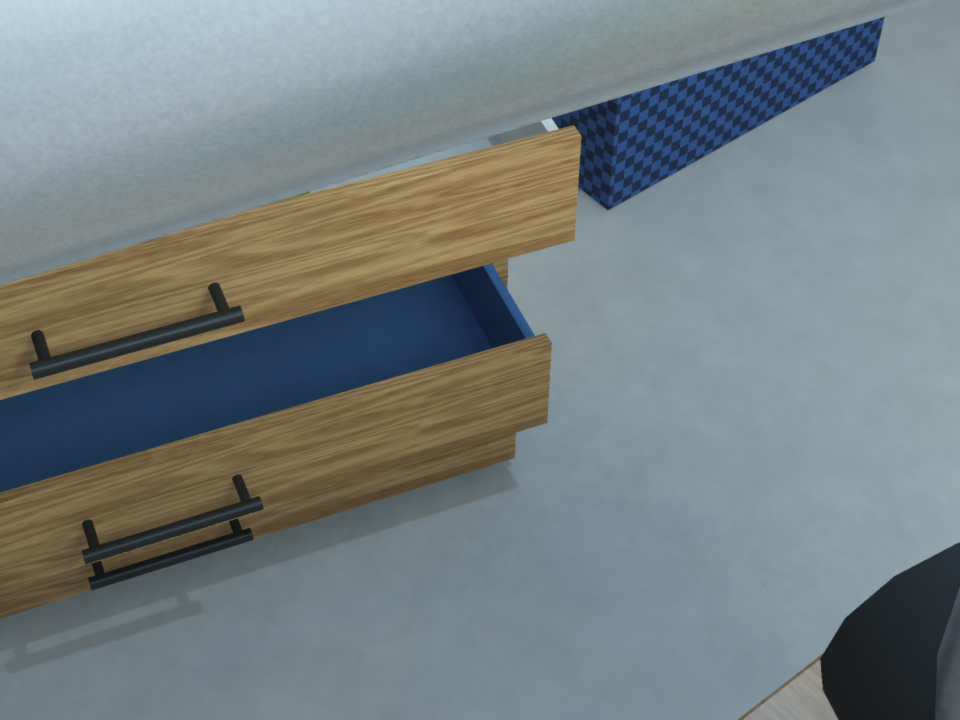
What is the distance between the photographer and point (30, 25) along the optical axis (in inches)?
7.64

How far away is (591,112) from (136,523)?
2.211 feet

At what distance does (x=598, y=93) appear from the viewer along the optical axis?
23.2 centimetres

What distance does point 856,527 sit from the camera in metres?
1.462

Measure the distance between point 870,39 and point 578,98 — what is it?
1.735 m

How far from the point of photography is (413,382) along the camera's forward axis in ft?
4.167

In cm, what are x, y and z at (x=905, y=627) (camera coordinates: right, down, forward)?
(13.0, 8.2, 50.8)

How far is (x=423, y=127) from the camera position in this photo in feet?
0.724

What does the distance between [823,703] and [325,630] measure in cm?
78.1

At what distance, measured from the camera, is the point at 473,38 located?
20.8 cm

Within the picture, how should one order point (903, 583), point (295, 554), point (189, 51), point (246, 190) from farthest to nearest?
point (295, 554) > point (903, 583) > point (246, 190) > point (189, 51)

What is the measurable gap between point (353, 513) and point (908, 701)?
39.32 inches

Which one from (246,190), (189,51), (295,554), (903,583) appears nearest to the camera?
(189,51)

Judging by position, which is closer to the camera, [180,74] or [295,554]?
[180,74]

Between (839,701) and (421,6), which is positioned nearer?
(421,6)

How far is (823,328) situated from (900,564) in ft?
0.934

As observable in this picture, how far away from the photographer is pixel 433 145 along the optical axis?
232 mm

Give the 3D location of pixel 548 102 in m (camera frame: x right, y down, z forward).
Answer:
(0.009, -0.035, 0.226)

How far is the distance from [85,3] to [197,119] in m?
0.020

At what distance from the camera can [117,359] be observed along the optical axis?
1094 millimetres

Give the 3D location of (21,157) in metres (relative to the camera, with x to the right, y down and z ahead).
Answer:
(-0.056, -0.025, 0.202)

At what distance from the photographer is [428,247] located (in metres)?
1.133
